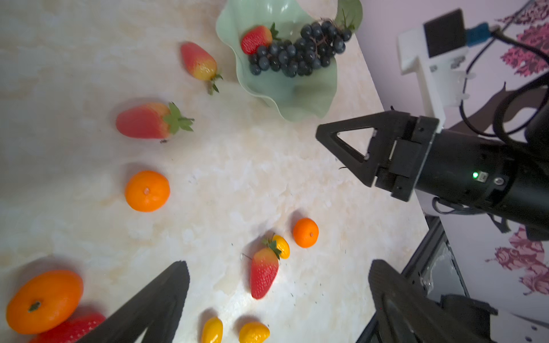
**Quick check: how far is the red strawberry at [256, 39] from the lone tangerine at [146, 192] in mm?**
275 mm.

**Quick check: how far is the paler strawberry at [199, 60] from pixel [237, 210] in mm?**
204 mm.

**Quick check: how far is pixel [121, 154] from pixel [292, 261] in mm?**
274 mm.

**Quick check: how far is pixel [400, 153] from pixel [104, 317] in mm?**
314 mm.

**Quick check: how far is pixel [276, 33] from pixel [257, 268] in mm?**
367 mm.

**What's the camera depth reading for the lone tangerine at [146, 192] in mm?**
203 mm.

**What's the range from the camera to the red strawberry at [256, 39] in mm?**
324 mm.

